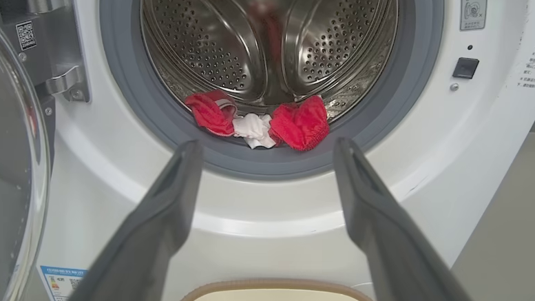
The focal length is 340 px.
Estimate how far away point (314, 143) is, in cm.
42.7
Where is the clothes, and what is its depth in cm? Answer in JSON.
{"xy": [301, 122], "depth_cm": 44.3}
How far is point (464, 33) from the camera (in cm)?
33.8
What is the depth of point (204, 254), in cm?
46.0
